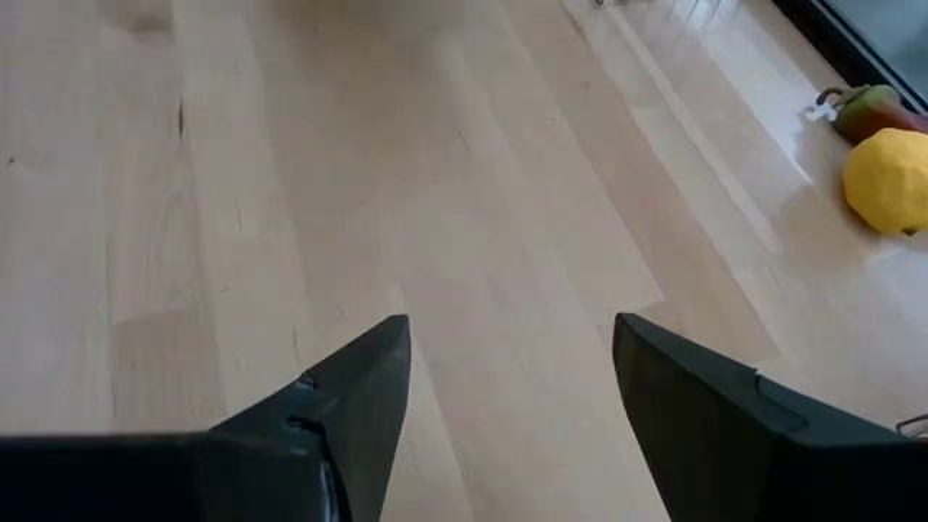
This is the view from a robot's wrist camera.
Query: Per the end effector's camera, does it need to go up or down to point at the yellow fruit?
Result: up
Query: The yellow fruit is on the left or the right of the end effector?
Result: right
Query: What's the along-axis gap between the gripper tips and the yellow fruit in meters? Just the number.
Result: 0.19
